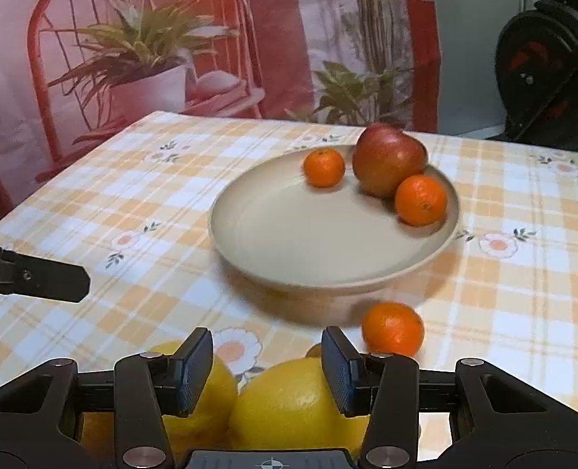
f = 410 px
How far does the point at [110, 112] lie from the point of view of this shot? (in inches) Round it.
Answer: 26 inches
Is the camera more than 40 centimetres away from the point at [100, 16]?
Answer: Yes
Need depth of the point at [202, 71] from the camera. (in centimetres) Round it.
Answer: 71 centimetres
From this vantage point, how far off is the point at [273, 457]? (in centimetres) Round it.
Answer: 6 centimetres
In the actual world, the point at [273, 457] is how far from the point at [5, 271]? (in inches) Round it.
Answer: 5 inches
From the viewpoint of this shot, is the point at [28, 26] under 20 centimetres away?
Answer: No
